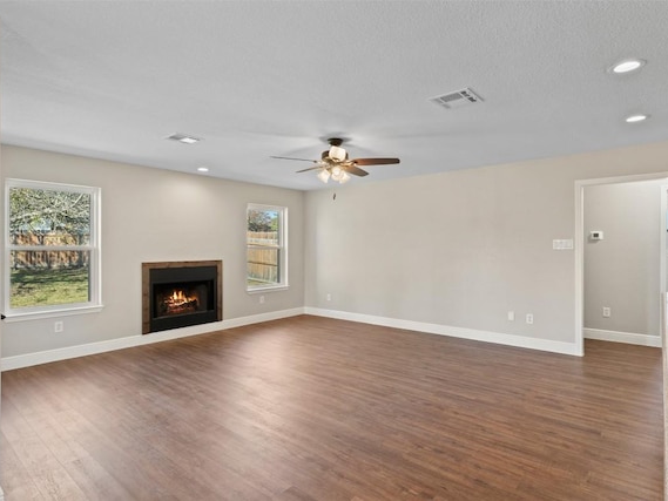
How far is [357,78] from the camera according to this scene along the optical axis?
2.63 m

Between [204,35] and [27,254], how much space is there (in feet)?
13.3

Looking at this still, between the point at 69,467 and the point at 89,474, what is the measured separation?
0.19 metres

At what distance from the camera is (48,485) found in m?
2.27

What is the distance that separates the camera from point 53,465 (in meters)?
2.47

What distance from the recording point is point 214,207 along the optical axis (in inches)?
252

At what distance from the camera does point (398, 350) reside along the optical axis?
5.06 meters

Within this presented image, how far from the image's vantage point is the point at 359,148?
442cm

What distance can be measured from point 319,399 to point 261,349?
1936 millimetres

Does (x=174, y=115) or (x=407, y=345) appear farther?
(x=407, y=345)

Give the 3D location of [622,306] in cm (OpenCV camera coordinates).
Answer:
(406, 79, 524)

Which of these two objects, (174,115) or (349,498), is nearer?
(349,498)

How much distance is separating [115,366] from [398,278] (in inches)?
166

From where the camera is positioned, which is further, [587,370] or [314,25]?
[587,370]

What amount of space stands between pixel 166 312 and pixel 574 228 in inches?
230

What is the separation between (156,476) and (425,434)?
70.4 inches

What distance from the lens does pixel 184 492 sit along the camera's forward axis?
7.14ft

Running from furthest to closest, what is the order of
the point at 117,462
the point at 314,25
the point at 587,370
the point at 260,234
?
the point at 260,234 > the point at 587,370 > the point at 117,462 > the point at 314,25

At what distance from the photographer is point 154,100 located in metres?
3.09

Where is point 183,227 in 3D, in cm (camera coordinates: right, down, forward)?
(-232, -36, 600)

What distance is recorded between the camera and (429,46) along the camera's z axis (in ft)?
7.24

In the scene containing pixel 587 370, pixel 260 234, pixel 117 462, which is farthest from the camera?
pixel 260 234

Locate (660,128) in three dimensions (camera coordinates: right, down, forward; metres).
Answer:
(3.19, -1.19, 3.63)
